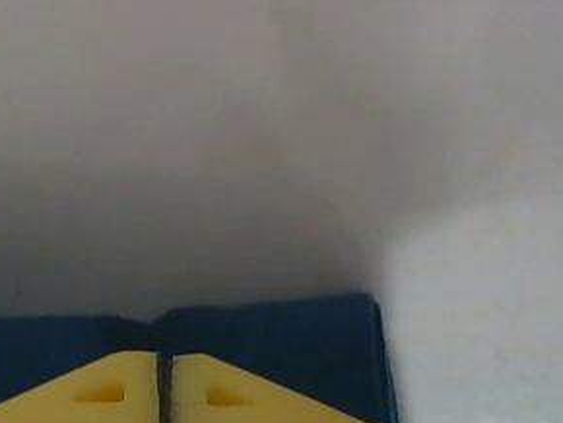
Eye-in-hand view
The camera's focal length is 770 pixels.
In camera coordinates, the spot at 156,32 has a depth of 0.154 metres.
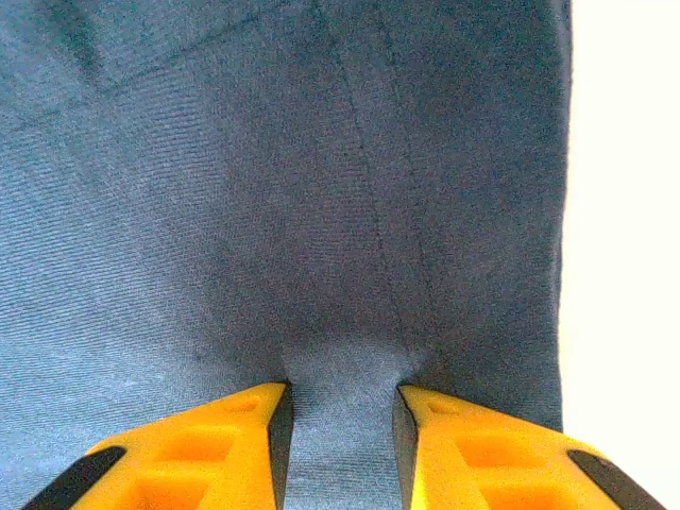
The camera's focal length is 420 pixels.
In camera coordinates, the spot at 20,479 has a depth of 0.117 metres.
